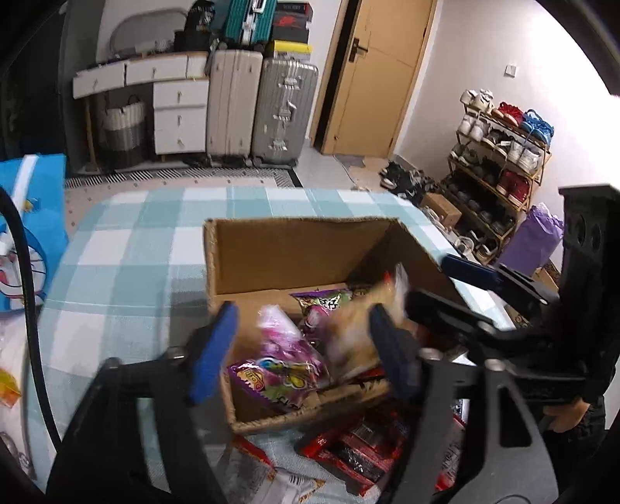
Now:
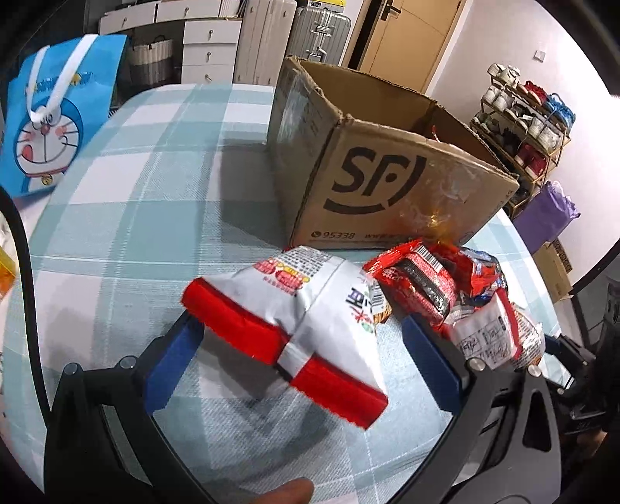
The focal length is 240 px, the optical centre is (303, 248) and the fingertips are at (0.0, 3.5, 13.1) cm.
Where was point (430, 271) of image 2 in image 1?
[367, 450]
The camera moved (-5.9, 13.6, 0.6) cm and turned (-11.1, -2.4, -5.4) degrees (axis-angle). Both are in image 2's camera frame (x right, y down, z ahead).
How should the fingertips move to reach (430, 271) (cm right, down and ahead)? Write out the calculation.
Match in image 1: (367, 450)
Lens distortion: too large to triangulate
Estimated depth: about 18.1 cm
Right of the camera: about 10.7 cm
Down from the camera: about 2.0 cm
From the fingertips = (right, down, depth) - fingertips = (10.7, 2.0, 18.1) - (0.0, 3.5, 13.1) = (10.7, -1.5, 5.0) cm
Would the fingertips close on that exact spot? no
